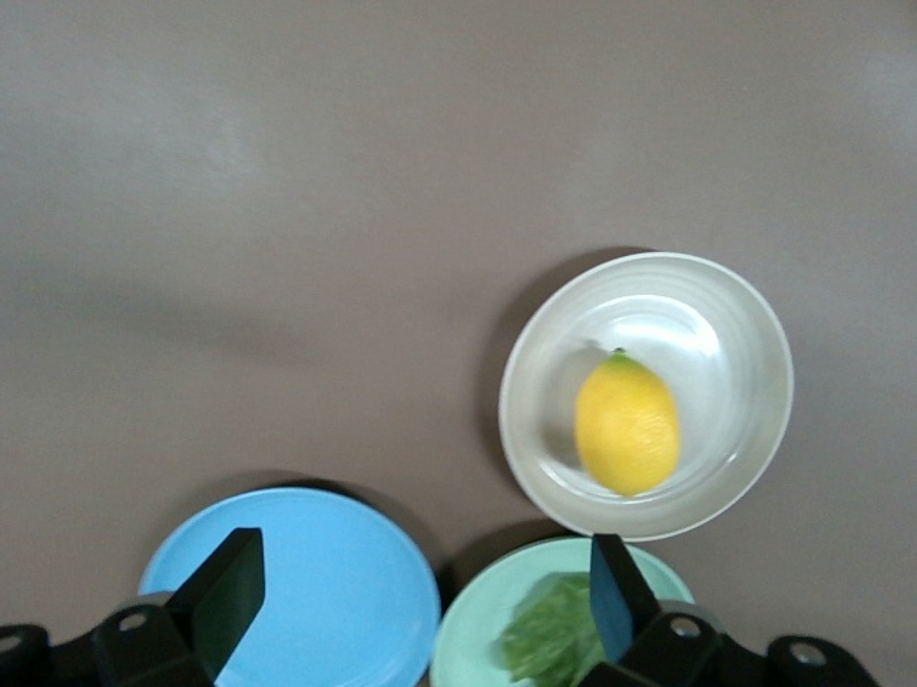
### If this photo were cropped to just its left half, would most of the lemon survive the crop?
no

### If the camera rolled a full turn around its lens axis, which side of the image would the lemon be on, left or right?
right

